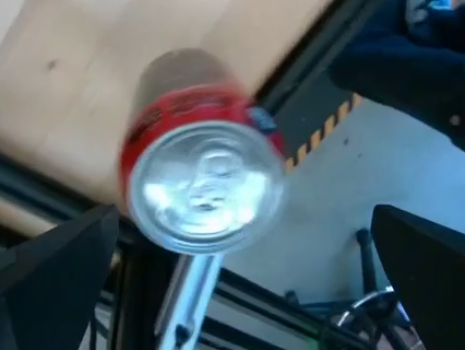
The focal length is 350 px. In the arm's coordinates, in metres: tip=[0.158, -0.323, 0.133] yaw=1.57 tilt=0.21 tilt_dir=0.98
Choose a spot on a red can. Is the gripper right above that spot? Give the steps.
Red can: at (202, 187)
Where the gripper would land: (231, 190)
Error right in the picture: about -0.010 m
Error up in the picture: about 0.002 m
Picture right, in the arm's axes = (cos(yaw), sin(yaw)) = (cos(1.57), sin(1.57)) = (0.001, 1.000)
Picture up, in the arm's axes = (-sin(yaw), cos(yaw)) = (-1.000, 0.001)
Move = error right * picture right + error up * picture up = -0.010 * (0.001, 1.000) + 0.002 * (-1.000, 0.001) = (-0.002, -0.010) m
New position = tip + move = (0.158, -0.323) + (-0.002, -0.010) = (0.156, -0.333) m
Length of the move = sqrt((-0.002)^2 + (-0.010)^2) = 0.010 m
Lined up (within 0.02 m)? 0.010 < 0.02, so yes
